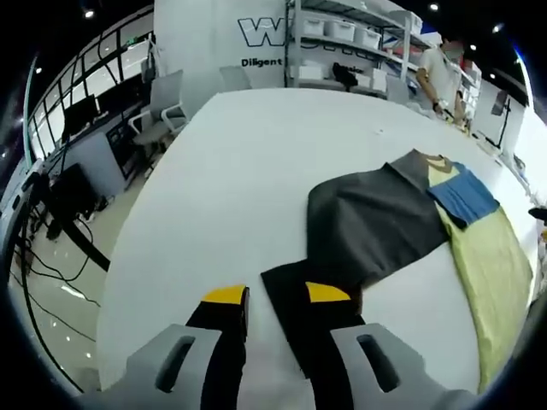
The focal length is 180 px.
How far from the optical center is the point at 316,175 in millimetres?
225

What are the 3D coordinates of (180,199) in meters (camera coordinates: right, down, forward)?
(-0.116, -0.006, 0.195)

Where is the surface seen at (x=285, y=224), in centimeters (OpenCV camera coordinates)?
(0.8, 1.8, 17.0)

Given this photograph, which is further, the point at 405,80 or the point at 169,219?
the point at 405,80

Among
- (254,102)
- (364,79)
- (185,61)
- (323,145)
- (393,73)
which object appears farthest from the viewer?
(393,73)

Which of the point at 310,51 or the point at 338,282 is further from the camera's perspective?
the point at 310,51

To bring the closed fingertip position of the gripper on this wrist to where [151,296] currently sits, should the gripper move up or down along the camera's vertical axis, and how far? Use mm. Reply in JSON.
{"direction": "down", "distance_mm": 28}

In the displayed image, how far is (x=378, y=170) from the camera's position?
0.23 metres

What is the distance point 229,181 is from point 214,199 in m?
0.03

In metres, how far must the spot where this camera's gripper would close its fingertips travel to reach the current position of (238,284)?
0.03

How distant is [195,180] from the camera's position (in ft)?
0.72

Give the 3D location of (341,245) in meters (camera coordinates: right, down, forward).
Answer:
(0.054, 0.035, 0.144)

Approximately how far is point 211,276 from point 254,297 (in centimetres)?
3.9

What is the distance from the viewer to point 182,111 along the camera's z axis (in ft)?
4.51

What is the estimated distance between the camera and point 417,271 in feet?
0.41

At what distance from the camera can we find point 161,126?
1.38m

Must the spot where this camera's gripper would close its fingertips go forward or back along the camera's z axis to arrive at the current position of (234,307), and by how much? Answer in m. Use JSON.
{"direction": "back", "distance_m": 0.043}

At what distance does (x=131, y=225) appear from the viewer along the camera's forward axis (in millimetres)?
164

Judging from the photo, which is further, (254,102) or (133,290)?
(254,102)

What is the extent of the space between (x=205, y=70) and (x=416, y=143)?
238.5 cm

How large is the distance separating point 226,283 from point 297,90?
0.84m

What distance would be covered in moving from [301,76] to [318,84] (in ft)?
1.03

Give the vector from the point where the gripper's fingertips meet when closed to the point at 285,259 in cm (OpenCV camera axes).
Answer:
(0.8, -0.6, 1.9)

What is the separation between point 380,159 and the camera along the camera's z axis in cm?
26.4

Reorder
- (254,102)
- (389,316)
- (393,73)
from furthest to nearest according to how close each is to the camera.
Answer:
(393,73)
(254,102)
(389,316)

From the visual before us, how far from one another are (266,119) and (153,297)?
1.312ft

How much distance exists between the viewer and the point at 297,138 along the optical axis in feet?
1.00
